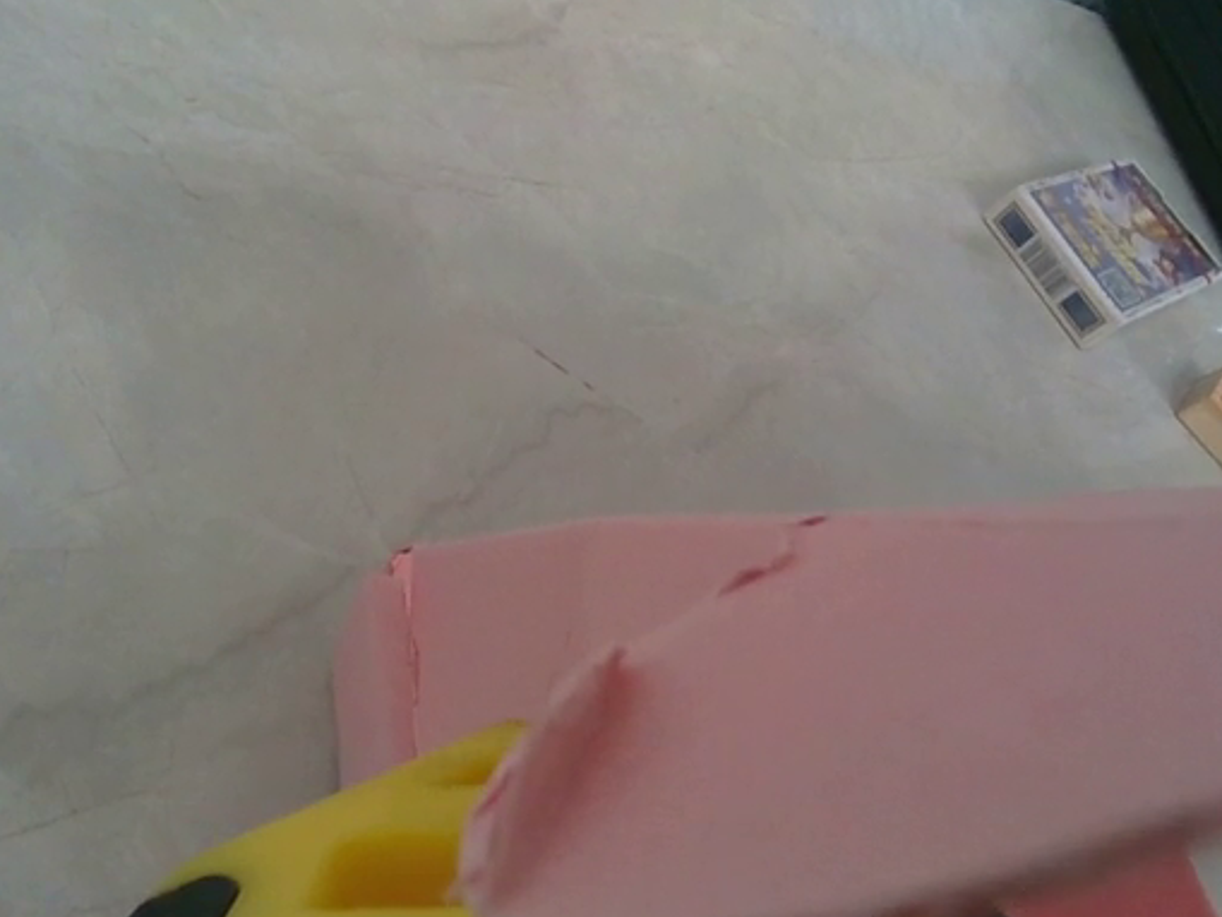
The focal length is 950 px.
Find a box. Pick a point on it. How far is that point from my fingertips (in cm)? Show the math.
Where the fingertips would meet: pixel (558, 779), depth ≈ 9.3 cm
Box: pixel (1095, 238), depth ≈ 33.2 cm
Ahead = object depth - fingertip depth = 33.2 - 9.3 = 23.9 cm
Right of the fingertips ≈ 19.3 cm
Down from the fingertips ≈ -10.1 cm
Straight-line distance = sqrt(ahead^2 + right^2 + down^2) = sqrt(23.9^2 + 19.3^2 + (-10.1)^2) = 32.3 cm
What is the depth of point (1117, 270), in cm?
32.8
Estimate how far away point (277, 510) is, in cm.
18.7
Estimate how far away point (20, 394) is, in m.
0.18
